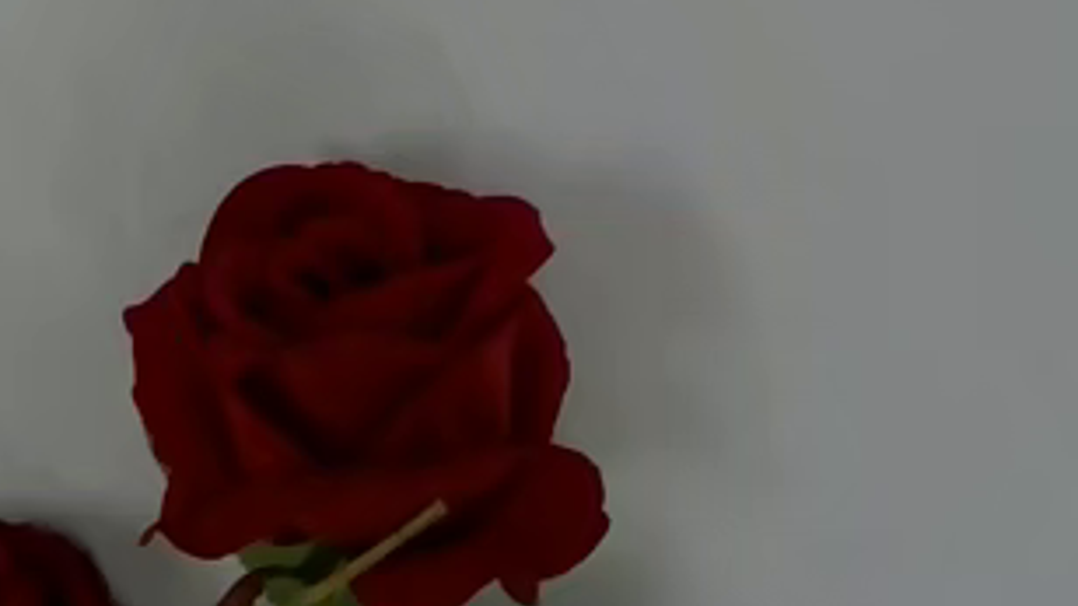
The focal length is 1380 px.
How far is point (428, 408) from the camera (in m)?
0.24
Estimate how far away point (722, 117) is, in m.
0.26
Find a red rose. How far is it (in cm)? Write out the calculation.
Pixel: (330, 355)
Edges: (149, 429), (566, 357)
Size in the image = √((566 − 149)² + (429 − 357)²) = 423 px
Physical size ≈ 7.9 cm
Depth = focal length × physical size / size in the image = 1380 × 7.9 / 423 = 25.8 cm
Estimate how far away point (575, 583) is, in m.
0.30
